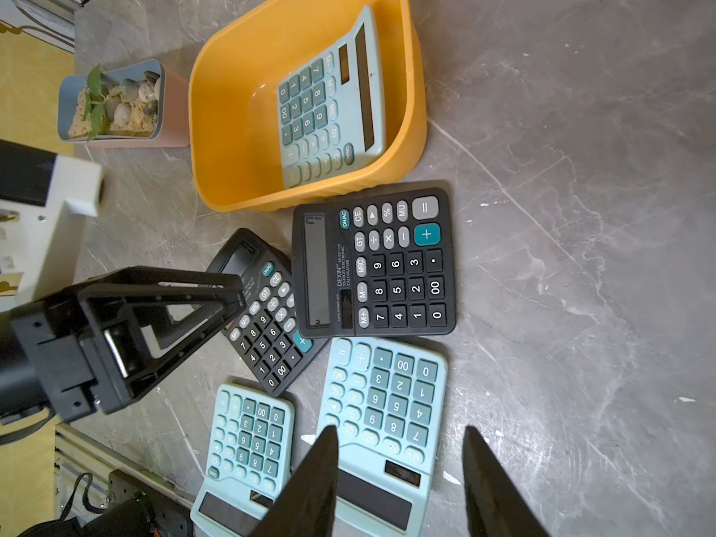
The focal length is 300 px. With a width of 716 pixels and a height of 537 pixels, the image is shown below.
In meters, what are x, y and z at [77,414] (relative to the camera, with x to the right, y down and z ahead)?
(-0.159, 0.078, 0.194)

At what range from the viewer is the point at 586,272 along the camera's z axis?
8.29 inches

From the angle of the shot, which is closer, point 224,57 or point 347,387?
point 347,387

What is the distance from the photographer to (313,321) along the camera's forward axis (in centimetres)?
29.6

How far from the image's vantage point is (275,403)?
0.352 m

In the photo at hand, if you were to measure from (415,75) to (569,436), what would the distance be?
0.920ft

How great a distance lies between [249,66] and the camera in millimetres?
346

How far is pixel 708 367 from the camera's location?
0.572 feet

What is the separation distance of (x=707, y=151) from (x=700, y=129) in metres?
0.015

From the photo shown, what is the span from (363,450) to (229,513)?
19.6 centimetres

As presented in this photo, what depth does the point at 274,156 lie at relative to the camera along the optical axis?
1.189 ft

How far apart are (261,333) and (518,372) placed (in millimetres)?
268

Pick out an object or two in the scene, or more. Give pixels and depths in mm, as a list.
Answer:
- storage box (226, 116): 359 mm
- light-blue calculator (327, 102): 301 mm
- tilted black calculator (268, 321): 346 mm

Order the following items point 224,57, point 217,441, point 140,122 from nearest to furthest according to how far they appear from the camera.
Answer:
1. point 224,57
2. point 217,441
3. point 140,122

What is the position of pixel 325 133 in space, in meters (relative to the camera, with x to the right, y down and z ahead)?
(-0.029, -0.123, 0.301)

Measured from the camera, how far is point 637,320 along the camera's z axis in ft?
0.638

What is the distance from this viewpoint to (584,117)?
212 mm

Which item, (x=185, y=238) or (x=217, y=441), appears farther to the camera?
(x=185, y=238)
